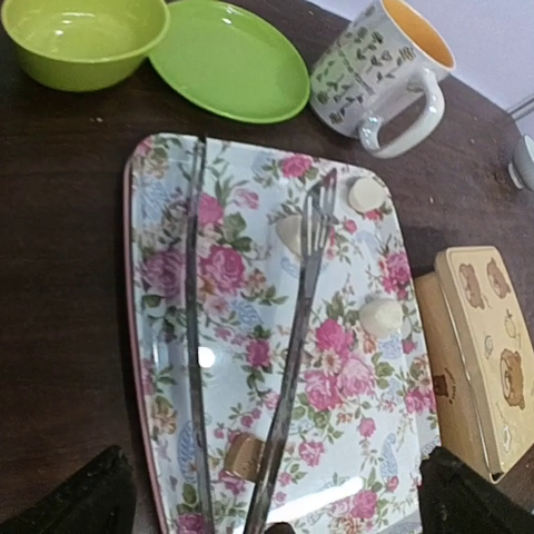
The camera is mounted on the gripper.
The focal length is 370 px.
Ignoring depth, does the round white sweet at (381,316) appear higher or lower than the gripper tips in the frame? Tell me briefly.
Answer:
In the frame, the round white sweet at (381,316) appears higher than the gripper tips.
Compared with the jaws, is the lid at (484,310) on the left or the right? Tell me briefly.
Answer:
My answer: right.
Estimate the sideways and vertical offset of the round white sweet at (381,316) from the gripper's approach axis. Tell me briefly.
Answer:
It's 7.5 cm right and 4.5 cm down.
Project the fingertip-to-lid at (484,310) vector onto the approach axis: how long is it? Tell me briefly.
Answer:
18.2 cm along the approach axis.
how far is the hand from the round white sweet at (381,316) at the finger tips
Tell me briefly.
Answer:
About 18.5 cm straight-line.
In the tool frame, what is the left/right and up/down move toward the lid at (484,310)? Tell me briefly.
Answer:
It's 17.5 cm right and 5.3 cm down.
